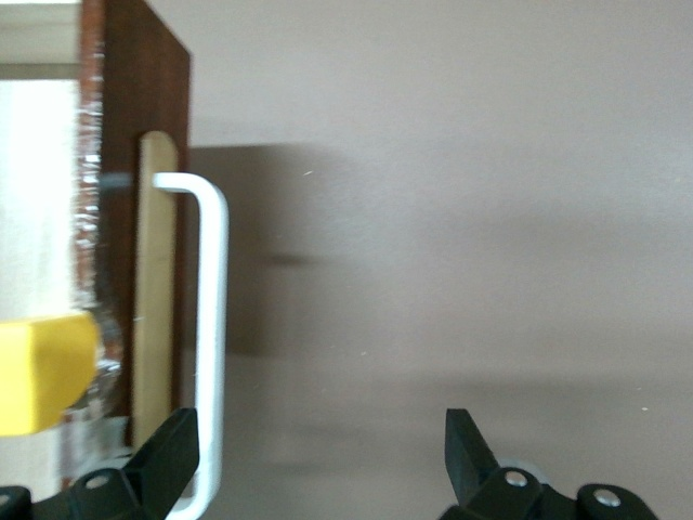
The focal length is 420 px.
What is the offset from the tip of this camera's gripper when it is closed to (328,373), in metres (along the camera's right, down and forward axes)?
(-0.007, 0.025, 0.172)

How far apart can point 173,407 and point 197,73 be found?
0.276m

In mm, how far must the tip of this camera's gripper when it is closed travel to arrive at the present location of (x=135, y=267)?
108

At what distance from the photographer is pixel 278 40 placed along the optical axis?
346 millimetres

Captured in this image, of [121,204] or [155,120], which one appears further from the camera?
[155,120]

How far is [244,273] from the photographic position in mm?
347

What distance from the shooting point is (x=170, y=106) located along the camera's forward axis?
0.213 metres

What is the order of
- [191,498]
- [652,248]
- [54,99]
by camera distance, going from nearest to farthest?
[191,498]
[54,99]
[652,248]

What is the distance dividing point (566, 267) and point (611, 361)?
77 millimetres

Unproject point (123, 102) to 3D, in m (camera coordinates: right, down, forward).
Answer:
(-0.097, -0.070, 0.179)

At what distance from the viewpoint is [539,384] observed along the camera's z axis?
0.315 meters

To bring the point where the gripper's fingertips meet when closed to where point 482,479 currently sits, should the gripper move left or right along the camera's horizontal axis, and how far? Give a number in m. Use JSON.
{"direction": "right", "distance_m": 0.046}

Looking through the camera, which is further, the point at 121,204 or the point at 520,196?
the point at 520,196

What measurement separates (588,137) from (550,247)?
88mm

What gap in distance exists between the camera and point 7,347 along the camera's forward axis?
154 mm

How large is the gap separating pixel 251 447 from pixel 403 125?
0.288 meters

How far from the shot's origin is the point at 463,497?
0.121m

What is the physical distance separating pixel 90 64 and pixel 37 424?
0.140m

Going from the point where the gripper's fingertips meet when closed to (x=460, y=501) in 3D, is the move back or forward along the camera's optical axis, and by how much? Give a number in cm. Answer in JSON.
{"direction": "back", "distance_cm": 3.4}

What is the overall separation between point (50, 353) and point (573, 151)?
1.137ft

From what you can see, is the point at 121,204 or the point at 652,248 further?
the point at 652,248

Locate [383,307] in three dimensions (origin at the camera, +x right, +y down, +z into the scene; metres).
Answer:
(0.027, 0.033, 0.332)

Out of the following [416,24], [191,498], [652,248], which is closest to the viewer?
[191,498]

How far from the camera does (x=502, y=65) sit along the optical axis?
12.74 inches

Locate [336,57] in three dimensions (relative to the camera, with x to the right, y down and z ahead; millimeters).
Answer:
(-11, -168, 340)

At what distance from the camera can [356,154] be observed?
33.7cm

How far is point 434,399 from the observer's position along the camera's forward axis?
12.80 inches
